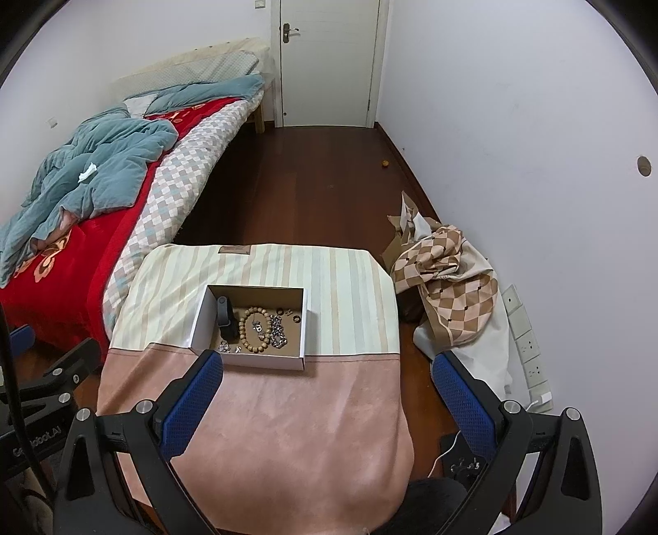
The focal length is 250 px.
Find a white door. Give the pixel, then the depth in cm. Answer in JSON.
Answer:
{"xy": [329, 61], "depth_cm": 154.4}

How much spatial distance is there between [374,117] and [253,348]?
2386 millimetres

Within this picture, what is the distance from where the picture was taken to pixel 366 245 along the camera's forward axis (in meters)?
1.21

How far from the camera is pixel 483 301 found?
0.70m

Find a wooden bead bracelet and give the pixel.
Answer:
[255,329]

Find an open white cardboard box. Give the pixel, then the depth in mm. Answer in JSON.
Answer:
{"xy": [251, 361], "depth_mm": 372}

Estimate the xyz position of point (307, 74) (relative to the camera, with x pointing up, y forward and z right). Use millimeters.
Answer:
(1744, 1637, -168)

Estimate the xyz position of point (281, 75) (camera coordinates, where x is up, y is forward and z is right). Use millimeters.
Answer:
(1734, 1622, -385)

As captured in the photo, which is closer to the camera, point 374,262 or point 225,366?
point 225,366

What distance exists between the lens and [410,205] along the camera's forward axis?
1.00 m

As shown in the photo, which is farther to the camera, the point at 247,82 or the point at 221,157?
the point at 221,157

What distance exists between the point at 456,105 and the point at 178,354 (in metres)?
1.36

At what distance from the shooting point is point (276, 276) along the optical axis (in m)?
0.51

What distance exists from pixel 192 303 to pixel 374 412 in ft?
1.27

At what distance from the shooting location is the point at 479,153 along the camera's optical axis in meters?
0.79

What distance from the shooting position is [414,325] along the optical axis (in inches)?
37.10

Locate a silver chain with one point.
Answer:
[277,329]

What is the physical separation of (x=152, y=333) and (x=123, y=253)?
0.25 m

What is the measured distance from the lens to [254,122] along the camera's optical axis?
1.90m

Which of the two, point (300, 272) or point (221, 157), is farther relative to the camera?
point (221, 157)

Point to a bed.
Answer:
[74, 230]

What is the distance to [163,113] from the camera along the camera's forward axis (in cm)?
126.5

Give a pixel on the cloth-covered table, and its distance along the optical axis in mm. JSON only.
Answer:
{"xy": [288, 419], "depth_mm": 353}
